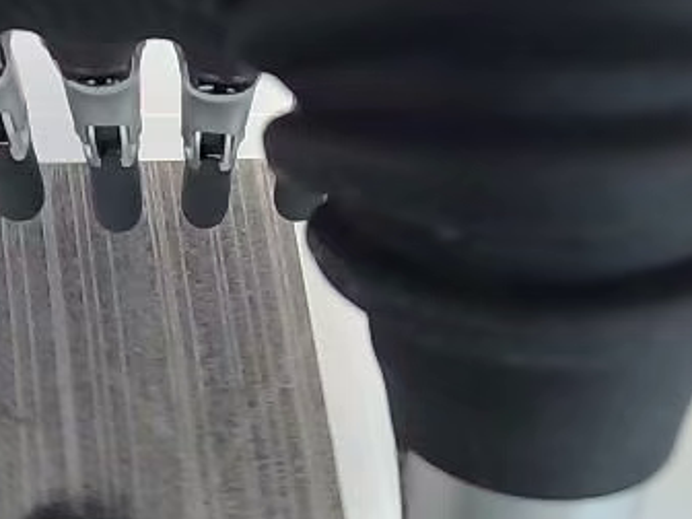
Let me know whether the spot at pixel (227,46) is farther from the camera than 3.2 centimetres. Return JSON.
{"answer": true}
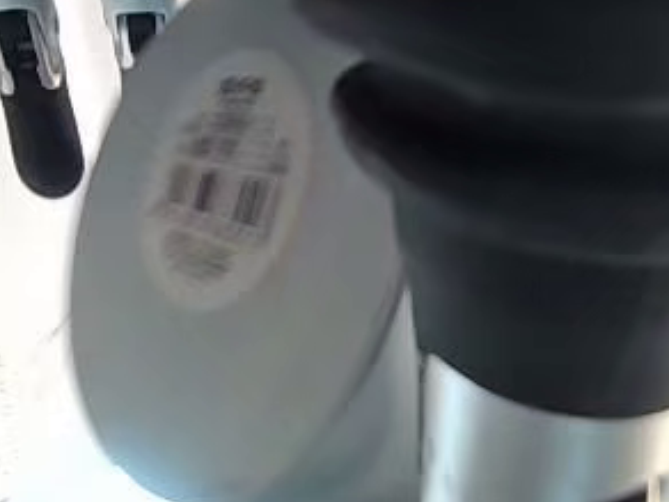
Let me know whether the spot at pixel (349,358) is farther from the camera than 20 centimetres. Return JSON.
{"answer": false}
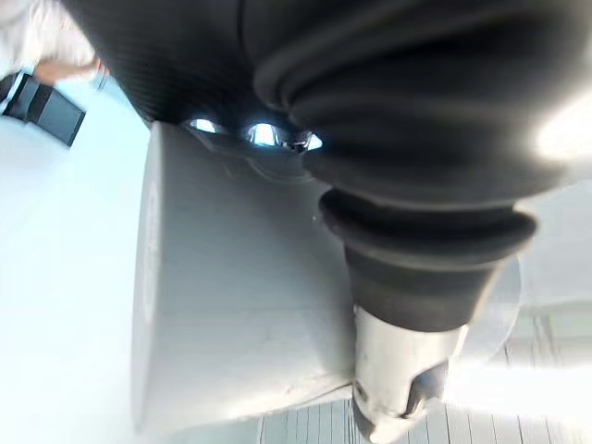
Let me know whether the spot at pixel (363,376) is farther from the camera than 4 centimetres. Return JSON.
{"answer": true}
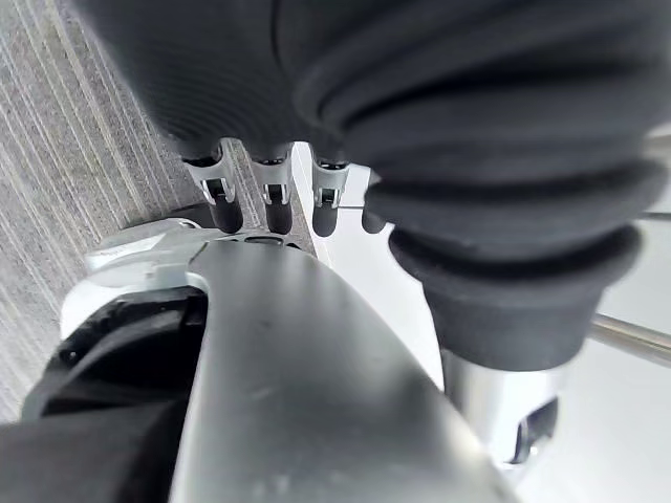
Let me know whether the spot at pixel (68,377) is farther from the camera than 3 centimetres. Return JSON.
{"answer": true}
